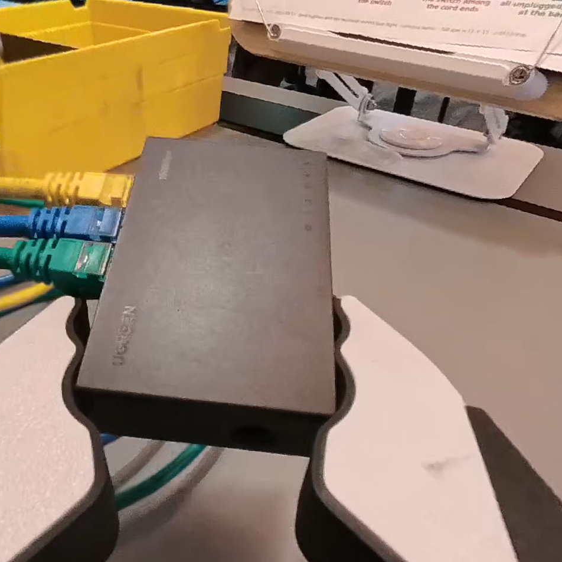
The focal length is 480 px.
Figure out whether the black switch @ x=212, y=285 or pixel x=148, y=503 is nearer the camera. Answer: the black switch @ x=212, y=285
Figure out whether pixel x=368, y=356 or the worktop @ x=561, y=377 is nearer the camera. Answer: pixel x=368, y=356
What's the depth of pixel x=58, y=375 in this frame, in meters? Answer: 0.088 m
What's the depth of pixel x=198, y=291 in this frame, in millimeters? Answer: 108 mm
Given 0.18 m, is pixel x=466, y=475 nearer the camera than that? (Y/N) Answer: Y
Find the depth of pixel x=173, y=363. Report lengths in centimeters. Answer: 9.5 cm
